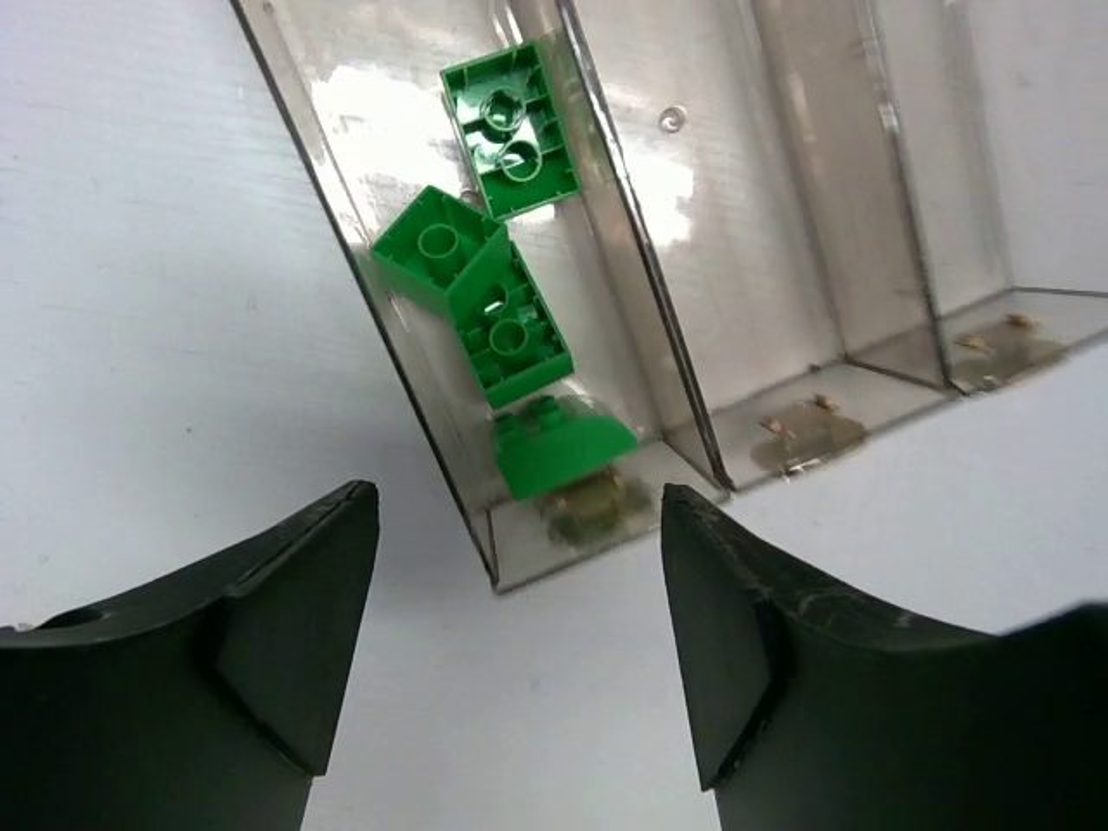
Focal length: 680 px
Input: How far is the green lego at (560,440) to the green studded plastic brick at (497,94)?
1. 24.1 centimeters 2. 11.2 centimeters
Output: 2
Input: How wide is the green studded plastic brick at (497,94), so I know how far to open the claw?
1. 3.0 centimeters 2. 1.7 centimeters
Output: 1
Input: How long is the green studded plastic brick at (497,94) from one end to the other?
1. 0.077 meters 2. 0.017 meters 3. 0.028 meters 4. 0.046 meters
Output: 4
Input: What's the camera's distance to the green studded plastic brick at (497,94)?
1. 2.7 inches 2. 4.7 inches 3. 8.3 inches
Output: 3
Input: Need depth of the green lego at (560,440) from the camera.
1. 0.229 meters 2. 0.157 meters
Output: 1
